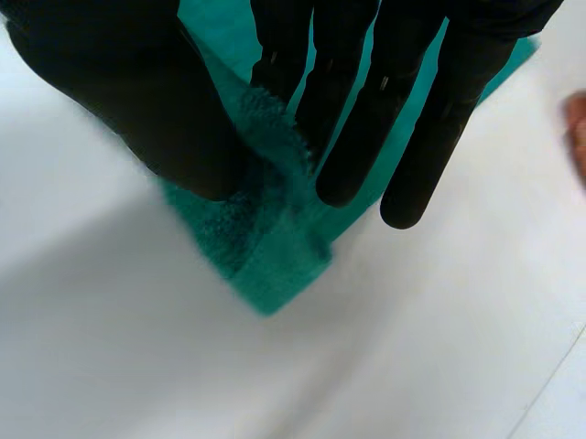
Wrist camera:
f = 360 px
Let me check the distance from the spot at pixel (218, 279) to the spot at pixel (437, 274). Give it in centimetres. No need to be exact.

12 centimetres

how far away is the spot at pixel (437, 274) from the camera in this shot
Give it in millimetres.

203 millimetres

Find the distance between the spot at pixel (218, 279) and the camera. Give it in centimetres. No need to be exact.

17 centimetres

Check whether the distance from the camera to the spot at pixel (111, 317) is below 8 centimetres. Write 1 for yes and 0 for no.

0

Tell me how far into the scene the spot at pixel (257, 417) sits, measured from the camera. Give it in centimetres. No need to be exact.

15 centimetres

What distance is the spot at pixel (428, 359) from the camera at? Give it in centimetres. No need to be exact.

19 centimetres

